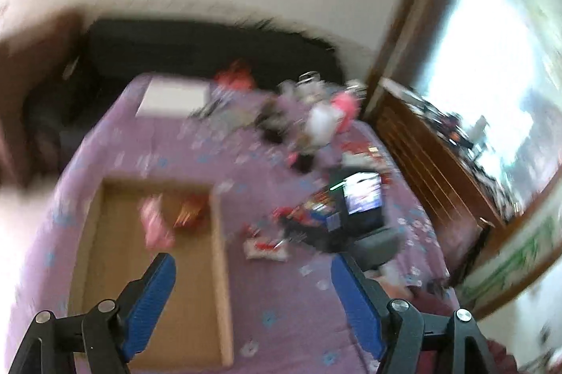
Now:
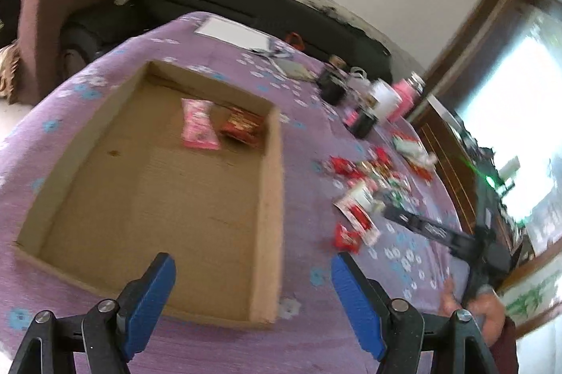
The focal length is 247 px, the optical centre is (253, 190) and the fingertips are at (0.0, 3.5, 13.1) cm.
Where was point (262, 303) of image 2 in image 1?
[226, 352]
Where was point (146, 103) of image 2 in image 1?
[112, 215]
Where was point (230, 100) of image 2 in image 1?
[176, 188]
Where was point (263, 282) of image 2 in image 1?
[223, 338]
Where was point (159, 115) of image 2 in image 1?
[125, 226]
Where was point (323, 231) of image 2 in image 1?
[270, 283]
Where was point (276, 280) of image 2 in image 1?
[231, 333]
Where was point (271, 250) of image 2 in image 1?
[225, 313]
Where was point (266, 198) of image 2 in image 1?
[216, 272]
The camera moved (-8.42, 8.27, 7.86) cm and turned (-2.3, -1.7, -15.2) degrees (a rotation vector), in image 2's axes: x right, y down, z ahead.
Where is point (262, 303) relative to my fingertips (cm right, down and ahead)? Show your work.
In image 1: (226, 352)
Lens distortion: too large to triangulate
Depth ~ 18.7 cm
Right of the camera ~ 0.8 cm
Down from the camera ~ 9.3 cm
Offset = (right, down, depth) - fingertips = (0.8, 9.3, 18.7) - (0.0, 3.5, 13.1) = (0.8, 5.8, 5.6) cm
If I closed now, would that point be between the fingertips? no
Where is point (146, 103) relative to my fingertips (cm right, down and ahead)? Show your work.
In image 1: (112, 215)
Lens distortion: too large to triangulate
Depth ~ 28.8 cm
Right of the camera ~ -14.0 cm
Down from the camera ~ -11.4 cm
Offset = (right, down, depth) - fingertips = (-14.0, -11.4, 28.8) - (0.0, 3.5, 13.1) = (-14.0, -14.9, 15.7) cm
If I closed now, would that point be between the fingertips? no
